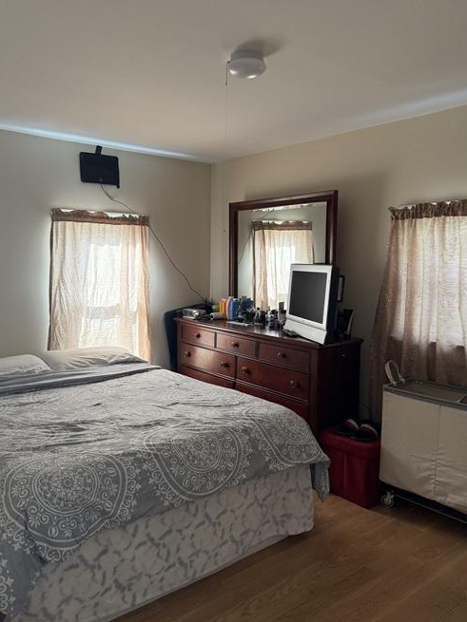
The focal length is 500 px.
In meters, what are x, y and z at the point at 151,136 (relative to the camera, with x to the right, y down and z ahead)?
(-0.65, -1.39, 3.92)

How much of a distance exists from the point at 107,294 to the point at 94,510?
2.56 metres

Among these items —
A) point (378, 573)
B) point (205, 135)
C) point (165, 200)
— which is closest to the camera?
point (378, 573)

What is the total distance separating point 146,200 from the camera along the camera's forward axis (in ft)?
14.9

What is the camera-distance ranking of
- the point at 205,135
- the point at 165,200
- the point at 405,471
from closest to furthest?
the point at 405,471
the point at 205,135
the point at 165,200

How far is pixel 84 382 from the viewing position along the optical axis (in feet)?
10.9

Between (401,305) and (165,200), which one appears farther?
(165,200)

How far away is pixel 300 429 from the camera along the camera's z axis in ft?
8.94

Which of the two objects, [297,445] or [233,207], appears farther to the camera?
[233,207]

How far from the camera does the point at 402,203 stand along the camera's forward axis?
344 cm

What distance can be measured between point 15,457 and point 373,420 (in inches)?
96.3

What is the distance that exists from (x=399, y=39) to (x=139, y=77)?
132 centimetres

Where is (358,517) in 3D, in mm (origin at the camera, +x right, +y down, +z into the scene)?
(746, 1238, 3044)

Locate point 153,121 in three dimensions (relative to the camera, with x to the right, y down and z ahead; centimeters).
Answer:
(-56, -134, 349)

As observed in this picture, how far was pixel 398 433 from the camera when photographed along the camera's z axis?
307cm

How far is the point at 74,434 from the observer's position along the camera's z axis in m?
2.39

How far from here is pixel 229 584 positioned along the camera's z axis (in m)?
2.37

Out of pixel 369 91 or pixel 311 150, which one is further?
pixel 311 150

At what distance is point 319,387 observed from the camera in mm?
3364

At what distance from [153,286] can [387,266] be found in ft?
7.05

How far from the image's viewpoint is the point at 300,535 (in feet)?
9.19

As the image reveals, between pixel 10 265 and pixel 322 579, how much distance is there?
9.88 ft

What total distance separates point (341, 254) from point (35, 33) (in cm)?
254
